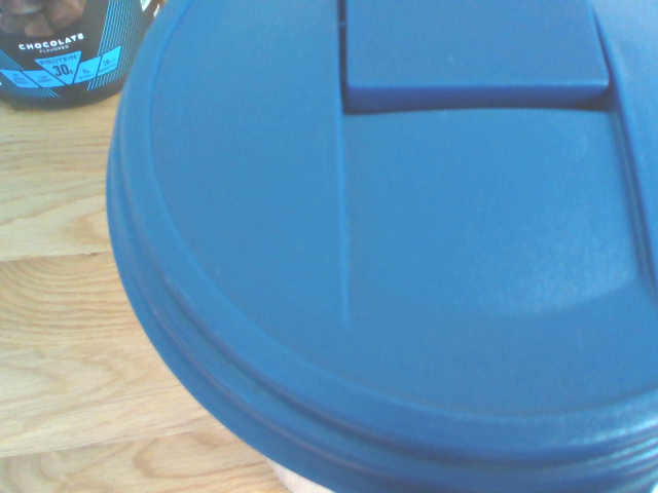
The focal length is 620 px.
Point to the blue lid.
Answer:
(391, 248)

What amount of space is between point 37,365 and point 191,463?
0.088 metres

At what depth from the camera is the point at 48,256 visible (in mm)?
323

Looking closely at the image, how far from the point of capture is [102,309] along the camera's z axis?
310 mm

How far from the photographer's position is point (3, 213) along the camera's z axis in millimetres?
334

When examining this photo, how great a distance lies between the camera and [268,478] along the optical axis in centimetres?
27.4

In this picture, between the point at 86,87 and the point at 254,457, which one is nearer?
the point at 254,457

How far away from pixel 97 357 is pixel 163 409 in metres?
0.042

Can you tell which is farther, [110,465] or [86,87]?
[86,87]

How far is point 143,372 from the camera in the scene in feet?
0.969

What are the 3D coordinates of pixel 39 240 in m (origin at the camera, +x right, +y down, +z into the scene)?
(-0.151, 0.000, 0.327)

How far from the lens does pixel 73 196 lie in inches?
13.44

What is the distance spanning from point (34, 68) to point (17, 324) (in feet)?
0.447

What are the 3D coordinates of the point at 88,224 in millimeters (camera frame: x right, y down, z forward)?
(-128, -9, 333)

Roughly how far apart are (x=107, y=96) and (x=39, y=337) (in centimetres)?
14.8

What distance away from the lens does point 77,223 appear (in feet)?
1.094

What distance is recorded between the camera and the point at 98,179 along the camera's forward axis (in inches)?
13.69
